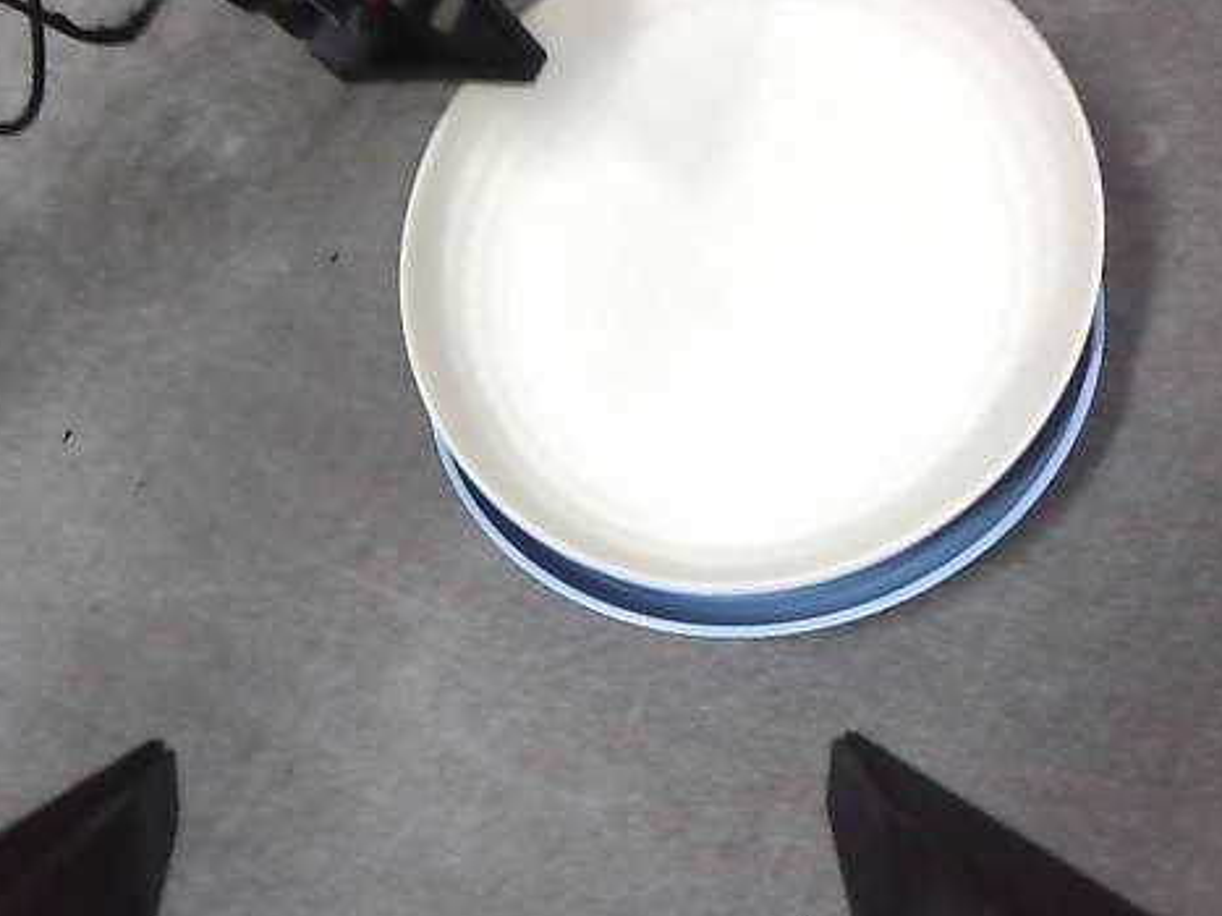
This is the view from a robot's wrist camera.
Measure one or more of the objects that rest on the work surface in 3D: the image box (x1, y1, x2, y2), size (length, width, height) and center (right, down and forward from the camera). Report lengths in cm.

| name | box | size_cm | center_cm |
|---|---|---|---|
| blue plate | [434, 296, 1107, 639] | [18.3, 6.8, 2.7] | [5.0, 1.9, 34.4] |

